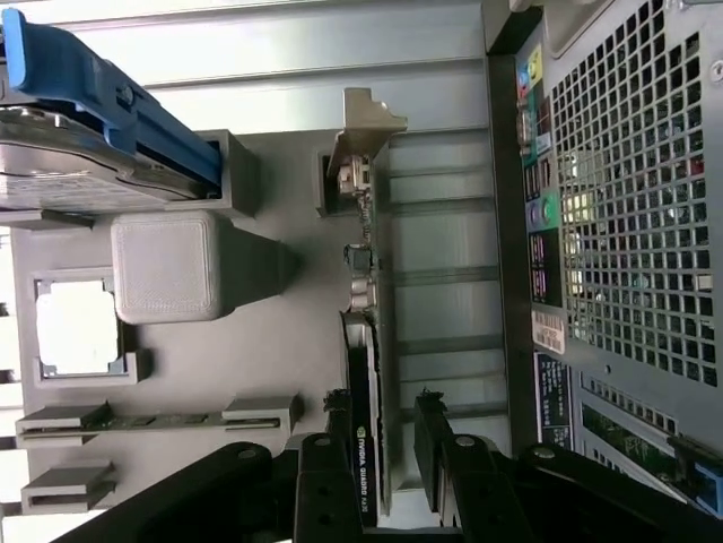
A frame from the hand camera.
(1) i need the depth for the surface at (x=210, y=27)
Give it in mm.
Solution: Estimated at 258 millimeters.
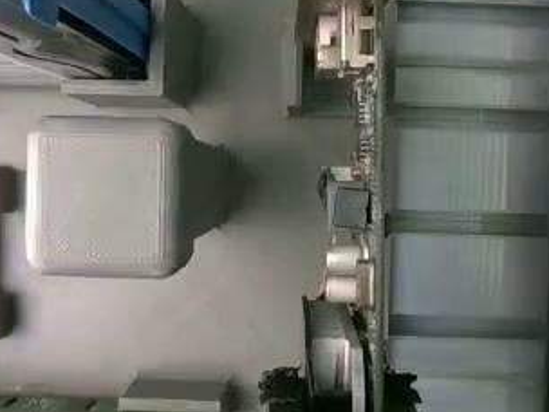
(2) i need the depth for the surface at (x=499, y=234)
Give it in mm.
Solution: Estimated at 266 millimeters.
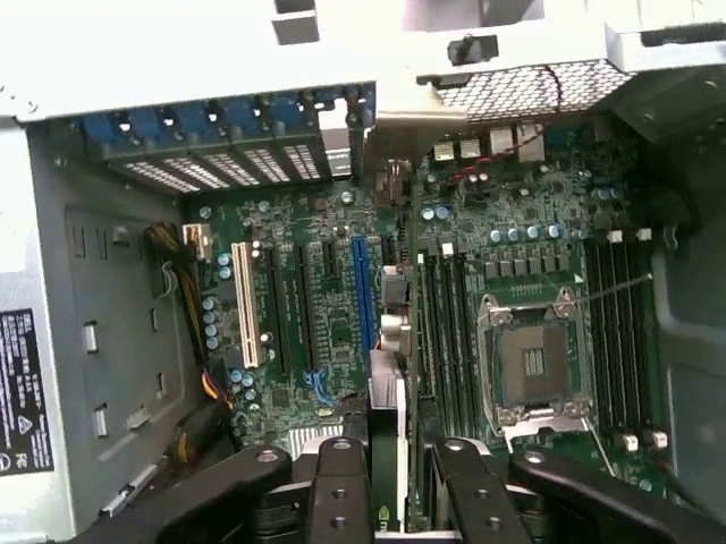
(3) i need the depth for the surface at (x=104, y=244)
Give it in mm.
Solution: Estimated at 219 millimeters.
